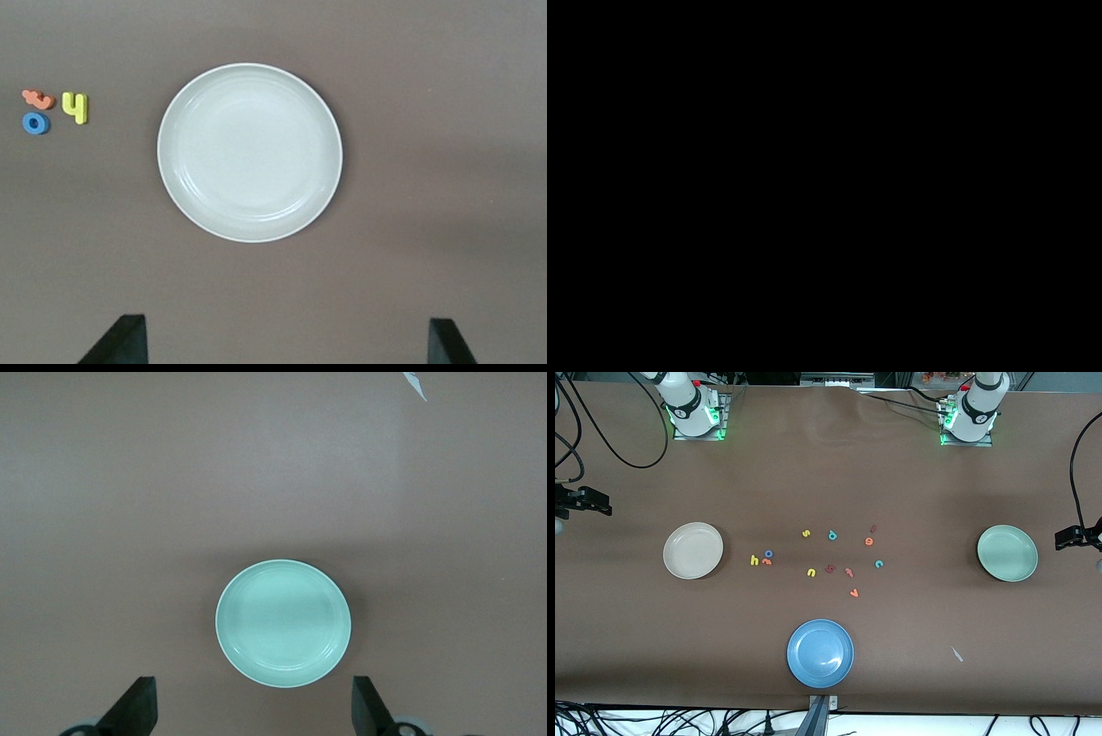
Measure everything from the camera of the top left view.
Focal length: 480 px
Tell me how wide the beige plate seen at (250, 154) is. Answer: 7.9 inches, roughly.
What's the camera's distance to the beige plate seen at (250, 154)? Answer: 21.0 inches or so.
